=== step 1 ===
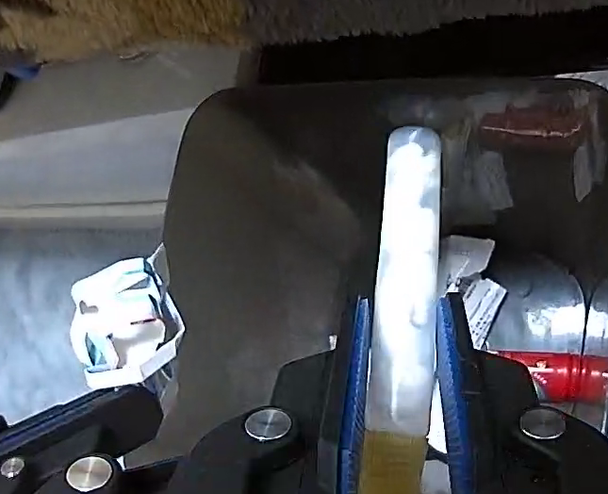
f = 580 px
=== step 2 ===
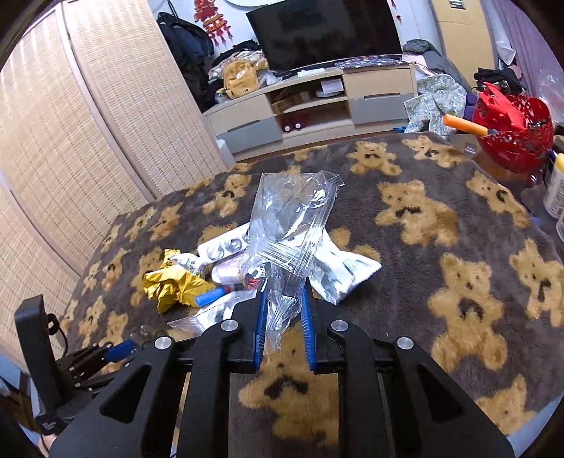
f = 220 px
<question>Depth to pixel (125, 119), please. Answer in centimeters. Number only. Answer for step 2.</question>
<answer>58.5</answer>
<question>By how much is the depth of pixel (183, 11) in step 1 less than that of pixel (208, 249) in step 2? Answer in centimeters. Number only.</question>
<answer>11.7</answer>
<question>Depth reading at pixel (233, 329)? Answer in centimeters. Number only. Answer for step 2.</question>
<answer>7.5</answer>
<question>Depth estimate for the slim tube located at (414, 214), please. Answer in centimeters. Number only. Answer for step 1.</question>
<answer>12.7</answer>
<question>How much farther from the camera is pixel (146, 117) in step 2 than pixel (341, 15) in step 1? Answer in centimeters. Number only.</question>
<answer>52.9</answer>
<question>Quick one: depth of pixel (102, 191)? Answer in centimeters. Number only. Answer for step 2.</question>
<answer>59.7</answer>
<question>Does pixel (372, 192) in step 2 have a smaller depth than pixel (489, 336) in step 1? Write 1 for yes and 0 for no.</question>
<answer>1</answer>
